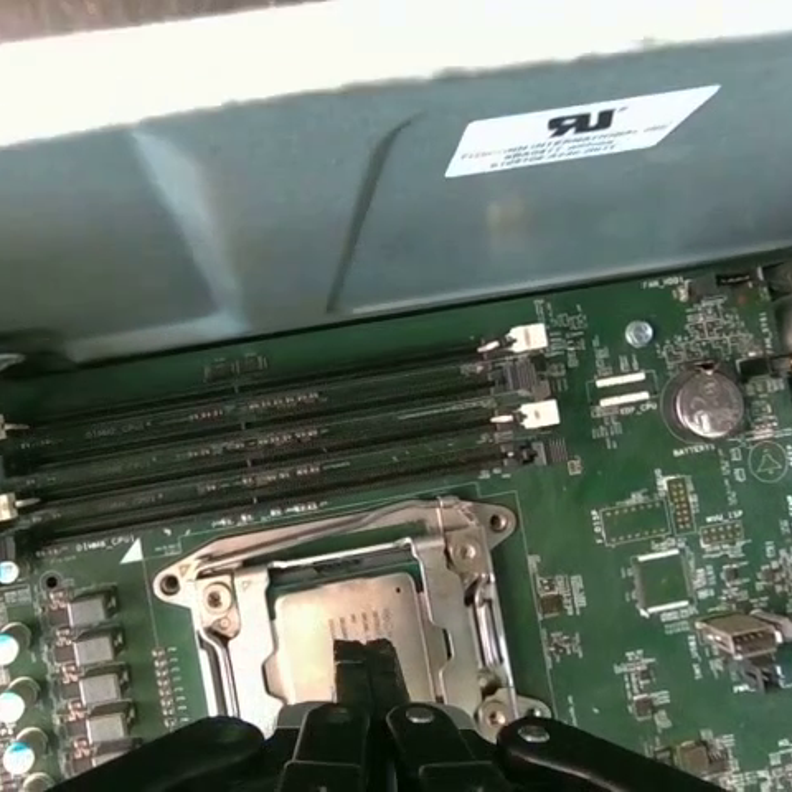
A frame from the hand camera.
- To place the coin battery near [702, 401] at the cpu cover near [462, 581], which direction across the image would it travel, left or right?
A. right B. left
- B
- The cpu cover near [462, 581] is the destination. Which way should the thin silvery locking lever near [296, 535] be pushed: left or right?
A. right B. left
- A
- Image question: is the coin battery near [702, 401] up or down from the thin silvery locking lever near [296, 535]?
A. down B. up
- B
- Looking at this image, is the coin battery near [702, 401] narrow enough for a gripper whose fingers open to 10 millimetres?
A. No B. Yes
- A
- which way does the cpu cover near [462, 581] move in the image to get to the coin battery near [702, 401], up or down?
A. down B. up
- B
